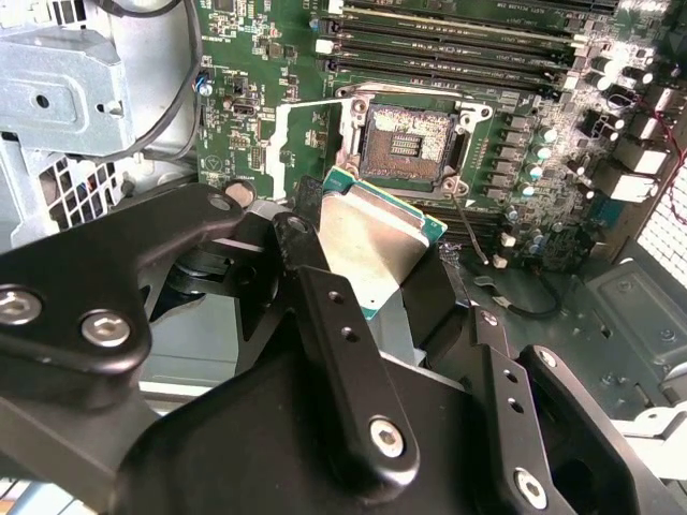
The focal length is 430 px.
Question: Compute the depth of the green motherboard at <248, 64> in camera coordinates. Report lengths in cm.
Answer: 26.3 centimetres

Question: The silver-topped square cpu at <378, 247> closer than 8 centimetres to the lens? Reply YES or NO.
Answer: NO

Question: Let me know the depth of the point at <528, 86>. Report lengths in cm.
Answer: 26.6 centimetres

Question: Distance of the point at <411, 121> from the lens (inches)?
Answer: 11.0 inches

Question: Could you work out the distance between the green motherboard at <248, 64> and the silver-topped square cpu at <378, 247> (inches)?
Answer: 7.1 inches

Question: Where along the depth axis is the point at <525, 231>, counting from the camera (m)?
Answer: 0.327 metres

